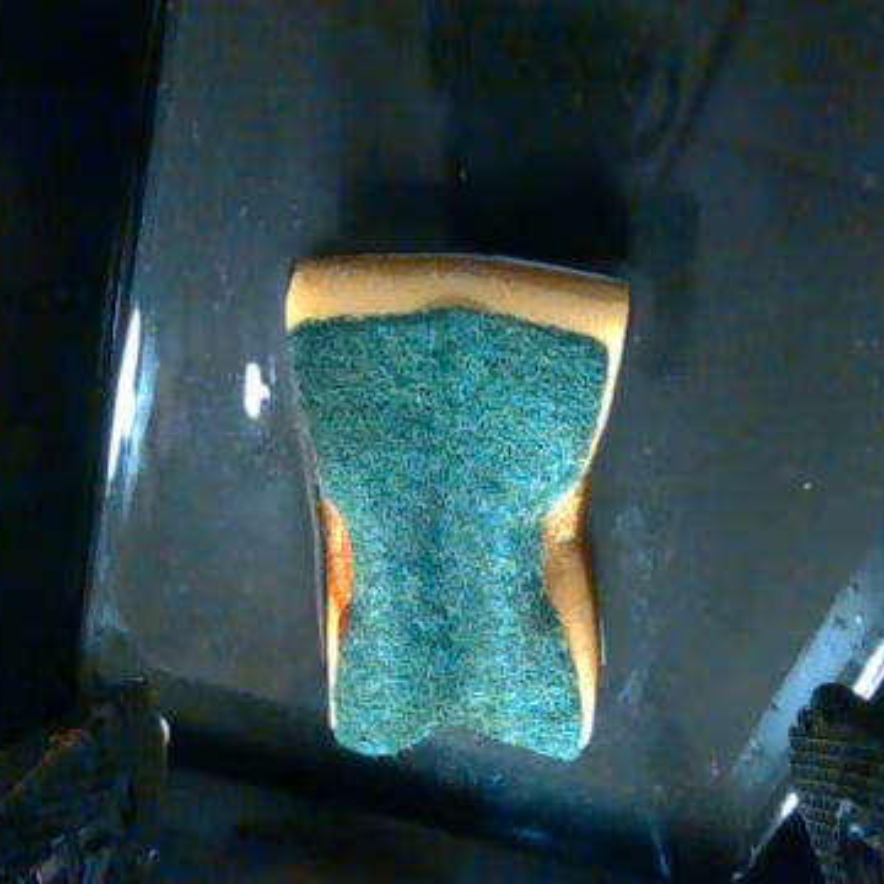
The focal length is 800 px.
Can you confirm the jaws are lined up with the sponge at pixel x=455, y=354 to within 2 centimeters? no
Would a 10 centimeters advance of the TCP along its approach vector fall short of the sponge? no
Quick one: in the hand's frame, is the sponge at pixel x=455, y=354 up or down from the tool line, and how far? 3.1 centimeters up
